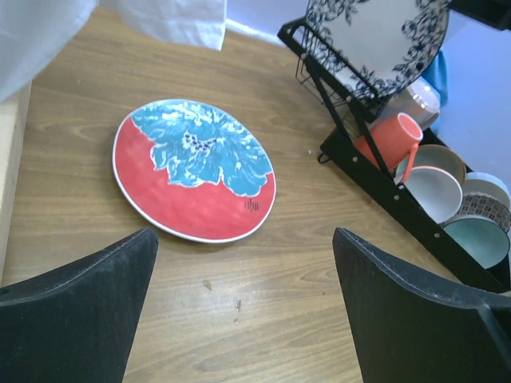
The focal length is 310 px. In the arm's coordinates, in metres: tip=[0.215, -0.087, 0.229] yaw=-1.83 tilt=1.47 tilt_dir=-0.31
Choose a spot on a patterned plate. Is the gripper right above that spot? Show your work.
Patterned plate: at (192, 171)
Going straight down, the gripper lands at: (151, 321)
Gap right in the image ≈ 0.016 m
Gap up in the image ≈ 0.184 m
Image right, in the arm's axes = (cos(yaw), sin(yaw)) = (cos(-1.83), sin(-1.83)) = (-0.256, -0.967)
Image up, in the arm's axes = (-sin(yaw), cos(yaw)) = (0.967, -0.256)
Move = gap right × image right + gap up × image up = 0.016 × (-0.256, -0.967) + 0.184 × (0.967, -0.256) = (0.174, -0.063) m
New position = tip + move = (0.215, -0.087) + (0.174, -0.063) = (0.389, -0.150) m
Distance to move = √(0.174² + (-0.063)²) = 0.185 m
Lined up (within 0.02 m)? 0.185 ≥ 0.02, so no
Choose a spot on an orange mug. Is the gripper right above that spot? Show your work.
Orange mug: at (398, 135)
Going straight down, the gripper lands at: (151, 321)
Gap right in the image ≈ 0.314 m
Gap up in the image ≈ 0.294 m
Image right, in the arm's axes = (cos(yaw), sin(yaw)) = (cos(-1.83), sin(-1.83)) = (-0.256, -0.967)
Image up, in the arm's axes = (-sin(yaw), cos(yaw)) = (0.967, -0.256)
Move = gap right × image right + gap up × image up = 0.314 × (-0.256, -0.967) + 0.294 × (0.967, -0.256) = (0.204, -0.379) m
New position = tip + move = (0.215, -0.087) + (0.204, -0.379) = (0.419, -0.466) m
Distance to move = √(0.204² + (-0.379)²) = 0.430 m
Lined up (within 0.02 m)? 0.430 ≥ 0.02, so no
